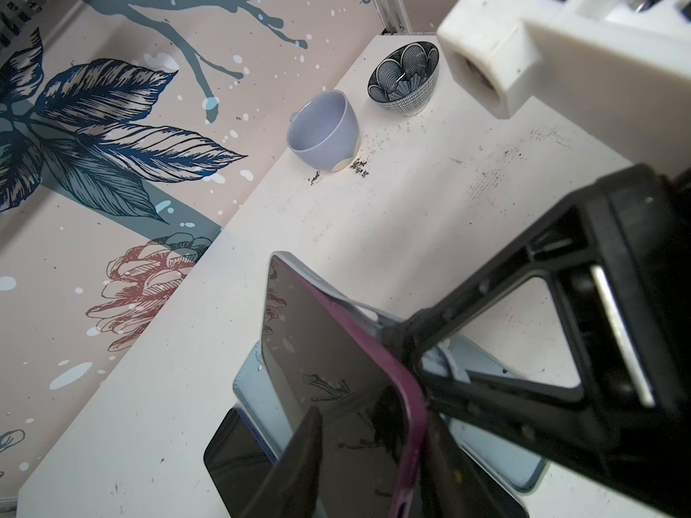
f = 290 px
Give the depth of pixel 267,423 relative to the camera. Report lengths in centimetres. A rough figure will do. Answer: 37cm
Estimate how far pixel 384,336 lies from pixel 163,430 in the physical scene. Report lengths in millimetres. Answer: 510mm
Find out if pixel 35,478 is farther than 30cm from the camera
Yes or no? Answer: yes
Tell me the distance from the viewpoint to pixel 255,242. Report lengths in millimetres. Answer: 545mm
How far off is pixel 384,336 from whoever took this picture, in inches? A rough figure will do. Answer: 4in
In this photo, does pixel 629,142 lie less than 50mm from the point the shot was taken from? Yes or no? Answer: no
